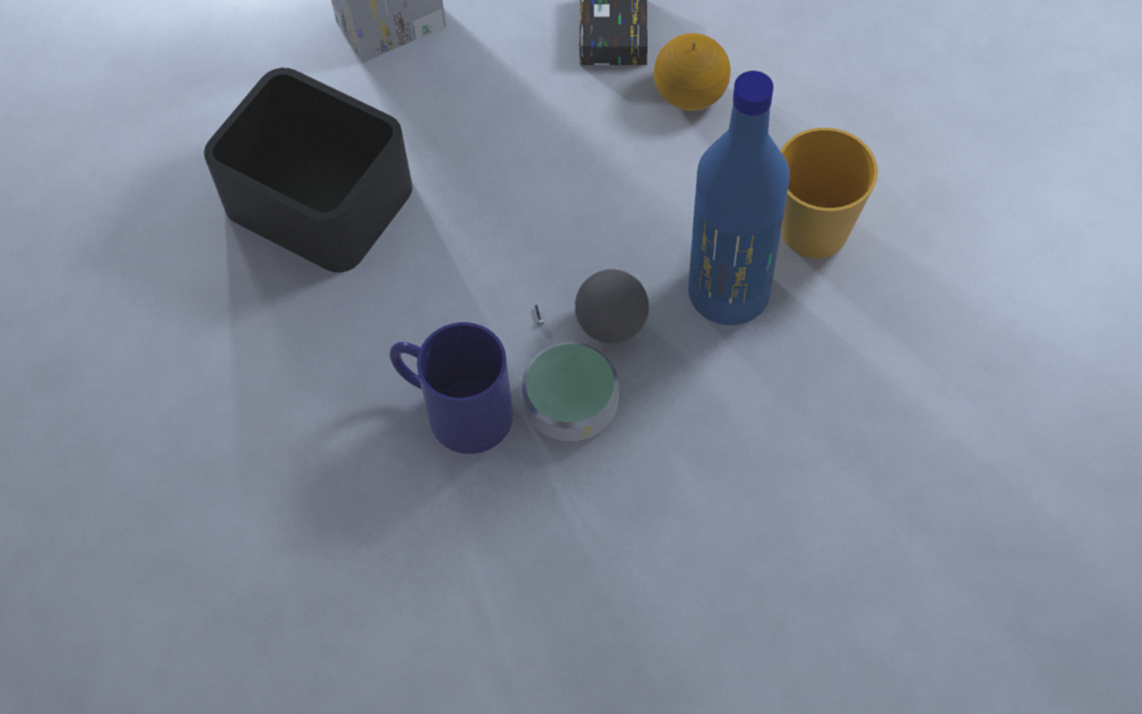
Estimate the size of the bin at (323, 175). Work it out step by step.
True size ≈ 17.9 cm
Edges: (223, 123), (397, 213)
Size in the image = √((397 - 223)² + (213 - 123)²) = 196 px
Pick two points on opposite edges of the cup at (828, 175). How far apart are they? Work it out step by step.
True size ≈ 11.7 cm
Edges: (828, 127), (830, 255)
Size in the image = √((830 - 828)² + (255 - 127)²) = 128 px
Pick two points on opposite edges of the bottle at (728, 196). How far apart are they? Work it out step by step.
True size ≈ 7.4 cm
Edges: (695, 193), (785, 201)
Size in the image = √((785 - 695)² + (201 - 193)²) = 90 px
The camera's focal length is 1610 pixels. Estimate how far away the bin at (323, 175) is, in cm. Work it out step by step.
Depth = focal length × true size / size in the image = 1610 × 17.9 / 196 = 147.0 cm
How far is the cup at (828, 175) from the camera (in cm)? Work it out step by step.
Depth = focal length × true size / size in the image = 1610 × 11.7 / 128 = 147.2 cm
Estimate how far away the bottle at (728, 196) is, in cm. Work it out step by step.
Depth = focal length × true size / size in the image = 1610 × 7.4 / 90 = 132.4 cm
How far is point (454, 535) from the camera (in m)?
1.380
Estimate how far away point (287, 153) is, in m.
1.571
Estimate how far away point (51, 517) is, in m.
1.397
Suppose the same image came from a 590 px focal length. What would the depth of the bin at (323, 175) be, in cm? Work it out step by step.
Depth = focal length × true size / size in the image = 590 × 17.9 / 196 = 53.9 cm
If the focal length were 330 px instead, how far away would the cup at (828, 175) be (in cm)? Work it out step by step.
Depth = focal length × true size / size in the image = 330 × 11.7 / 128 = 30.2 cm
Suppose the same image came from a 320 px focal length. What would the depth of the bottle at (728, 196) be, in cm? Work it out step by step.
Depth = focal length × true size / size in the image = 320 × 7.4 / 90 = 26.3 cm
